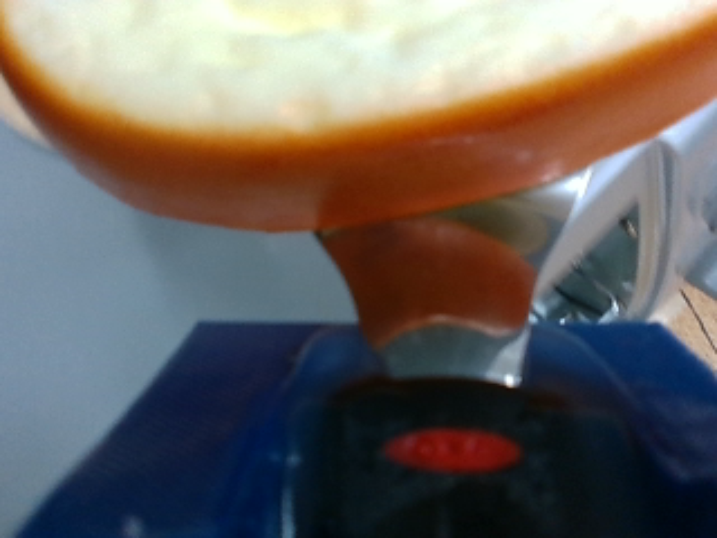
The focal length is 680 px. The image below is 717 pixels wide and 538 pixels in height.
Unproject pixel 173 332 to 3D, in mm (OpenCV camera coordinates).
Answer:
(-54, 18, 188)

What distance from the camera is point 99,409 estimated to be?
7.29 inches

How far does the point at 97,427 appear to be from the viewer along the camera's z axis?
0.603 feet

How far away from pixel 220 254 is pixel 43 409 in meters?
0.063

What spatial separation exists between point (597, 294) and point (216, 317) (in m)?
0.168

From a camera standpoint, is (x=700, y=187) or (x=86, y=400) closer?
(x=86, y=400)

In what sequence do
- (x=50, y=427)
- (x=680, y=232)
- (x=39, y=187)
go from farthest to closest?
(x=680, y=232) > (x=39, y=187) > (x=50, y=427)

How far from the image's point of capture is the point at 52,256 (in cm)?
20.1

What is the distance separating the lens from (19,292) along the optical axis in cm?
20.0

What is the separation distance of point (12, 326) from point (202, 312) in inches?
2.25

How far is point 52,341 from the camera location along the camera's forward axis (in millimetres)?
193

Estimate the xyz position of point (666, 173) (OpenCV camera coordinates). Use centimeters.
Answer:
(9.0, -2.9, 21.0)

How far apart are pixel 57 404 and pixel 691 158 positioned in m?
0.197

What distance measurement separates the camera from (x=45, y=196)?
0.207 m

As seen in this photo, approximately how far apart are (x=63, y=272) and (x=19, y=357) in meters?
0.026

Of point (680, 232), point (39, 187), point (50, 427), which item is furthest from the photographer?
point (680, 232)

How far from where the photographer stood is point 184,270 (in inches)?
7.56

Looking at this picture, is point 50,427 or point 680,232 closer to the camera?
point 50,427

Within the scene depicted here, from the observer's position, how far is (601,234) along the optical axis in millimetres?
220

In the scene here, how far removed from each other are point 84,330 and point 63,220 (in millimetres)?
35

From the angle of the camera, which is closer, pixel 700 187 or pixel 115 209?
pixel 115 209

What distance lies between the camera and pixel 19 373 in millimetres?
192

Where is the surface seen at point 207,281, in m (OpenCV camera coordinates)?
(-0.045, 0.004, 0.190)
